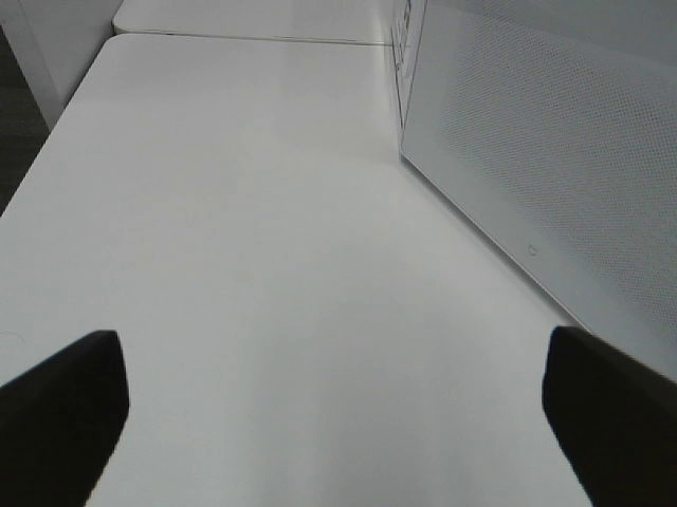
Q: At what distance from the camera does point (357,345) appear in millimeters? Leave out the unit.
A: 395
Q: Estimate the distance from the camera to the oven door at (540,158). (in millimeters) Leave out the unit.
A: 378
Q: What distance is point (278,61) from the camera at in millimeters? Leave out the unit.
A: 654
Q: What distance separates point (256,54) from the camera in millimeters? Leave out the unit.
A: 664
Q: What distance separates point (17,106) from the camera in millimeters? Leave out the unit.
A: 1585
